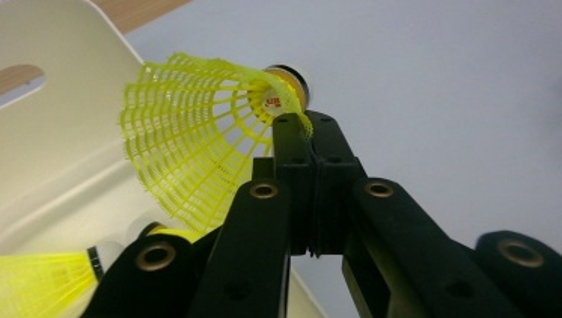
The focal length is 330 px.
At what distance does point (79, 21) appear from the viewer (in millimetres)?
186

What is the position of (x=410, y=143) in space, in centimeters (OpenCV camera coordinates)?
(12.8, -1.5, 32.4)

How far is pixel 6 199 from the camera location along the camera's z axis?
0.846ft

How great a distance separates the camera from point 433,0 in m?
0.41

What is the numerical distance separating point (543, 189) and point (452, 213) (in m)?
0.10

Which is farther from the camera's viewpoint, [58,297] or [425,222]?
[58,297]

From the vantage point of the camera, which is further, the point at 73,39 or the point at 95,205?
the point at 95,205

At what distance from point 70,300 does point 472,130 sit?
38.1cm

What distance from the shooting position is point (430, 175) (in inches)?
12.30

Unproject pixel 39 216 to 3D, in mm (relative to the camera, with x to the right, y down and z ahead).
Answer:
(-196, 46, 261)

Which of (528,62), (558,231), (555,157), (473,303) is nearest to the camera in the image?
(473,303)

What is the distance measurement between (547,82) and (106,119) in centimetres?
46.8

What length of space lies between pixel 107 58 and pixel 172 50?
13.1cm

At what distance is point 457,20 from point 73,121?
432mm

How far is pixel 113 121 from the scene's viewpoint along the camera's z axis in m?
0.28

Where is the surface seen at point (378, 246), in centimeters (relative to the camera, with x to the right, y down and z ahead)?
(1.9, 1.7, 6.3)

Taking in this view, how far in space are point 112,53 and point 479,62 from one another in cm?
38.0

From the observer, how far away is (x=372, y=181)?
0.263 feet

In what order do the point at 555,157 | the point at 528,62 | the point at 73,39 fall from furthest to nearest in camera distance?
the point at 528,62, the point at 555,157, the point at 73,39

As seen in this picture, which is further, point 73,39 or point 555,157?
point 555,157

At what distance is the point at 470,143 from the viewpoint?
33.0cm

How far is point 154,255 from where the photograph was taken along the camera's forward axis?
63 millimetres

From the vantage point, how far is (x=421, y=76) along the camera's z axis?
0.36 metres
